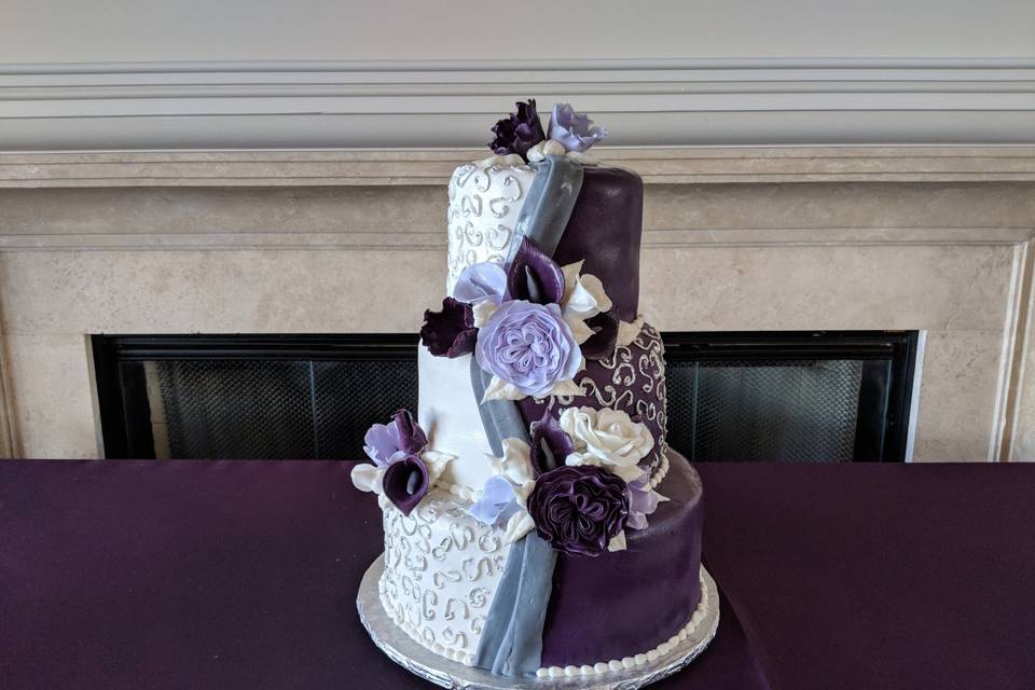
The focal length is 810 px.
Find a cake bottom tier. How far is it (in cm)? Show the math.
Location: (580, 593)
Edges: (383, 583), (697, 577)
Size in the image = √((697 - 383)² + (583 - 577)²) = 314 px
Physical size ≈ 24.8 cm
Distance from the camera = focal length · physical size / size in the image = 810 · 24.8 / 314 = 64.0 cm
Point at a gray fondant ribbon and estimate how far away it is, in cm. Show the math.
Location: (506, 419)
Edges: (506, 674), (549, 156)
Size in the image = √((549 - 506)² + (674 - 156)²) = 520 px
Physical size ≈ 38.8 cm
Distance from the camera = focal length · physical size / size in the image = 810 · 38.8 / 520 = 60.4 cm
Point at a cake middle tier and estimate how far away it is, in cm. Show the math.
Location: (598, 392)
Edges: (419, 423), (663, 384)
Size in the image = √((663 - 419)² + (423 - 384)²) = 247 px
Physical size ≈ 19.4 cm
Distance from the camera = focal length · physical size / size in the image = 810 · 19.4 / 247 = 63.6 cm
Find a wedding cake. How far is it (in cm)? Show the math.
Location: (538, 428)
Edges: (534, 100), (542, 674)
Size in the image = √((542 - 534)² + (674 - 100)²) = 574 px
Physical size ≈ 43.8 cm
Distance from the camera = focal length · physical size / size in the image = 810 · 43.8 / 574 = 61.8 cm
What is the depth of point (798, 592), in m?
0.759
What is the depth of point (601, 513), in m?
0.554
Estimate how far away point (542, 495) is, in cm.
56.4
